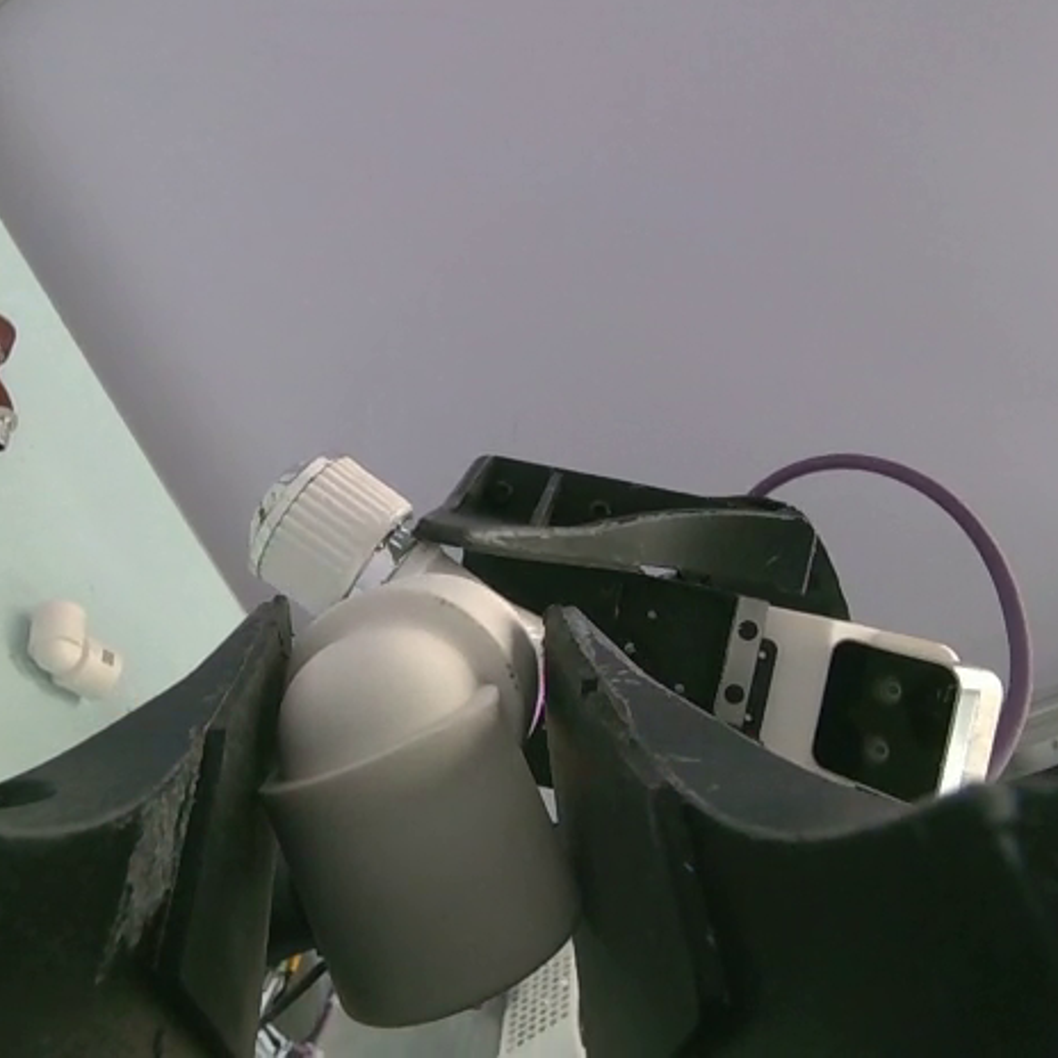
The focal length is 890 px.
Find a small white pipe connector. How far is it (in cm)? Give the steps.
Position in the image: (69, 648)
Edge pixels: (37, 610), (106, 695)
Apparent size = √((106 − 37)² + (695 − 610)²) = 109 px
Actual size ≈ 7.2 cm
Depth = focal length × actual size / apparent size = 890 × 7.2 / 109 = 58.8 cm
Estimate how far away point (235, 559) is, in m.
0.887
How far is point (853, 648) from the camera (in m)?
0.271
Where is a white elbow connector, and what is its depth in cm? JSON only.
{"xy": [416, 808], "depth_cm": 11.3}
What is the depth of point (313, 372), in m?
0.829
